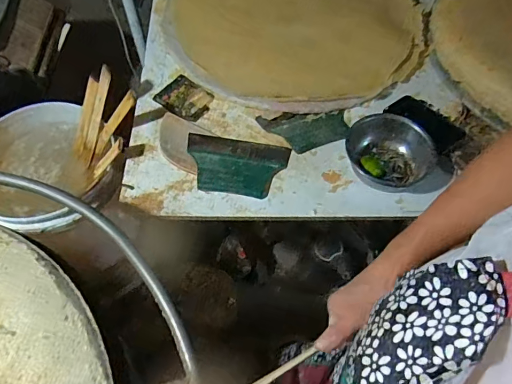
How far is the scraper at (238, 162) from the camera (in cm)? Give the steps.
Endpoints: (187, 151), (287, 165)
Actual size ≈ 19.6 cm
Size in the image = √((287 − 187)² + (165 − 151)²) = 101 px
Focal length ≈ 410 px
Depth = focal length × actual size ÷ size in the image = 410 × 19.6 ÷ 101 = 79.6 cm
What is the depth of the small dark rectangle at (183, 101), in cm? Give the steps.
Endpoints: (164, 87), (205, 113)
Actual size ≈ 10.5 cm
Size in the image = √((205 − 164)² + (113 − 87)²) = 49 px
Depth = focal length × actual size ÷ size in the image = 410 × 10.5 ÷ 49 = 87.9 cm
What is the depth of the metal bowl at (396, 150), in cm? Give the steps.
Endpoints: (346, 150), (436, 150)
Actual size ≈ 17.4 cm
Size in the image = 436 − 346 = 90 px
Depth = focal length × actual size ÷ size in the image = 410 × 17.4 ÷ 90 = 79.3 cm
